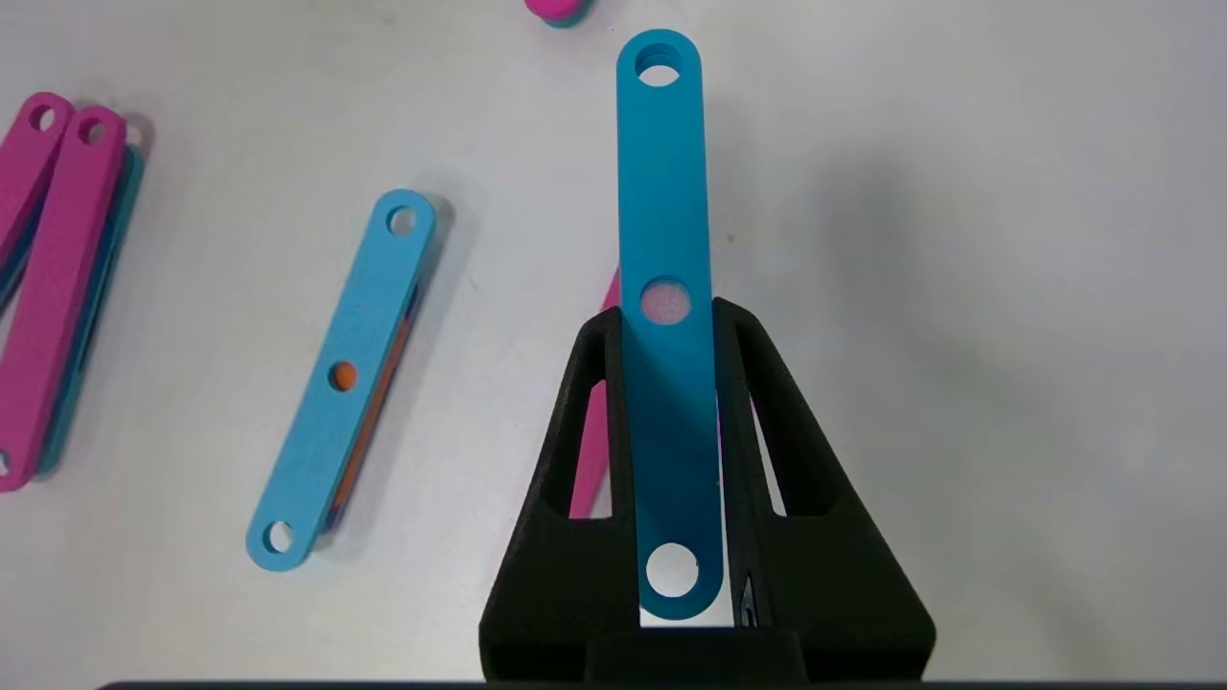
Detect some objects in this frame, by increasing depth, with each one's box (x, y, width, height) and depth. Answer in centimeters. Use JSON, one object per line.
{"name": "pink plastic strip", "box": [0, 106, 127, 386], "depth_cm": 20.4}
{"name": "pink plastic strip", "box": [0, 93, 74, 173], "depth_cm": 20.8}

